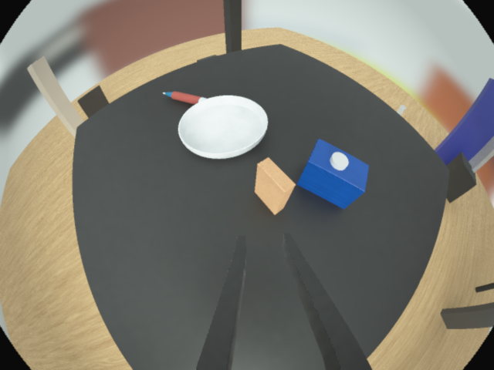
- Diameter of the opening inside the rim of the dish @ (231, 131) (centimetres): 13.5
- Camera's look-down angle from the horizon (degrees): 61
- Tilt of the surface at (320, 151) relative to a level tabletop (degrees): 0
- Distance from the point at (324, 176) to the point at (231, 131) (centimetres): 15.4
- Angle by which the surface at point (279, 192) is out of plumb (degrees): 1
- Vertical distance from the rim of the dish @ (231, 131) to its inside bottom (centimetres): 1.6
